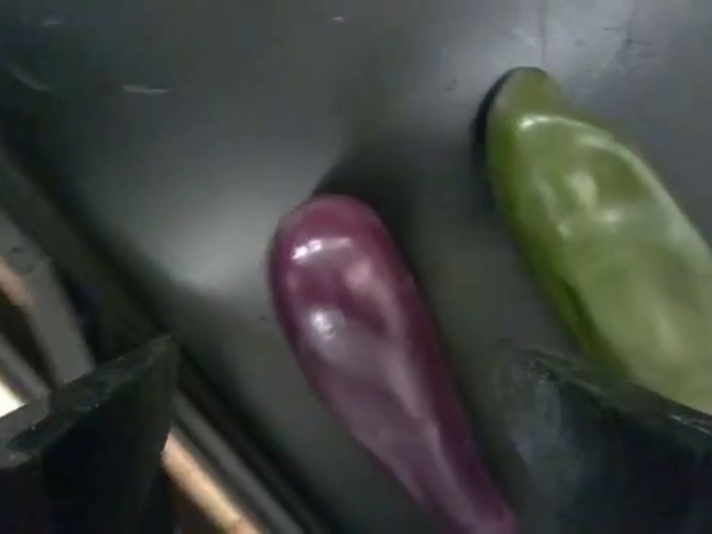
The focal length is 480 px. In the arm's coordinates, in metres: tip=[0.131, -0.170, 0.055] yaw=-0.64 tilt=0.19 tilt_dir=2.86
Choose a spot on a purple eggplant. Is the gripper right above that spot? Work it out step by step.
Purple eggplant: at (364, 356)
Spot straight below the gripper: (346, 306)
Offset right in the image ≈ 0.006 m
Offset up in the image ≈ -0.015 m
Image right, in the arm's axes = (cos(yaw), sin(yaw)) = (cos(-0.64), sin(-0.64)) = (0.802, -0.597)
Image up, in the arm's axes = (-sin(yaw), cos(yaw)) = (0.597, 0.802)
Move = offset right × image right + offset up × image up = 0.006 × (0.802, -0.597) + (-0.015) × (0.597, 0.802) = (-0.004, -0.016) m
Goal = tip + move = (0.131, -0.170) + (-0.004, -0.016) = (0.127, -0.186) m
Length of the move = √((-0.004)² + (-0.016)²) = 0.016 m
Lined up (within 0.02 m)? 0.016 < 0.02, so yes
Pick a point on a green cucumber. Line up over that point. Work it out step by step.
Green cucumber: at (600, 254)
Spot straight below the gripper: (346, 306)
Offset right in the image ≈ 0.061 m
Offset up in the image ≈ 0.019 m
Image right, in the arm's axes = (cos(yaw), sin(yaw)) = (cos(-0.64), sin(-0.64)) = (0.802, -0.597)
Image up, in the arm's axes = (-sin(yaw), cos(yaw)) = (0.597, 0.802)
Move = offset right × image right + offset up × image up = 0.061 × (0.802, -0.597) + 0.019 × (0.597, 0.802) = (0.060, -0.021) m
Goal = tip + move = (0.131, -0.170) + (0.060, -0.021) = (0.191, -0.191) m
Length of the move = √(0.060² + (-0.021)²) = 0.064 m
Lined up before the move (within 0.02 m)? 0.064 ≥ 0.02, so no
